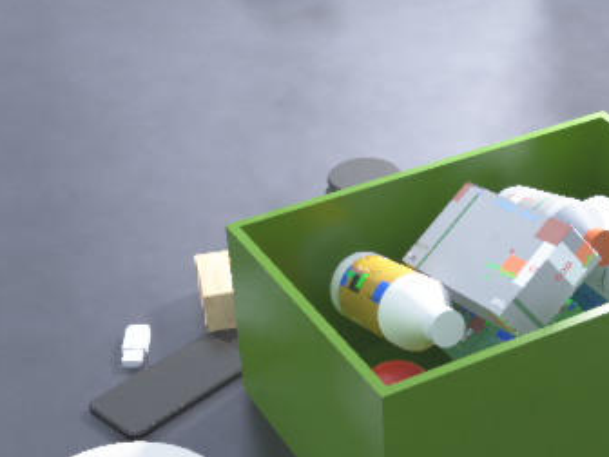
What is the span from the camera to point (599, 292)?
45.59 inches

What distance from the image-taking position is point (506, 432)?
0.975 meters

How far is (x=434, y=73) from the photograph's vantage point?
1715 mm

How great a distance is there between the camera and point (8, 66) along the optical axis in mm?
1800

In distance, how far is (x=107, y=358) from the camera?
124.3 cm

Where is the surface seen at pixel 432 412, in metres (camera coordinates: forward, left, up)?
(0.929, -0.089, -0.128)

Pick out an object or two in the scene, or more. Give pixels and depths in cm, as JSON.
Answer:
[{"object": "plug", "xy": [135, 345], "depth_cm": 124.0}, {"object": "box", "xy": [502, 260], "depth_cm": 102.5}, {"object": "phone", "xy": [169, 387], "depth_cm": 118.7}]

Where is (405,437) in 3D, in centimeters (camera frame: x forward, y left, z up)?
(92.8, -7.0, -14.5)

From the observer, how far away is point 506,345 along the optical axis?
3.082 feet

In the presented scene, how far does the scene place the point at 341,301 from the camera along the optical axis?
3.696ft

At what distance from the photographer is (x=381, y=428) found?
3.007ft
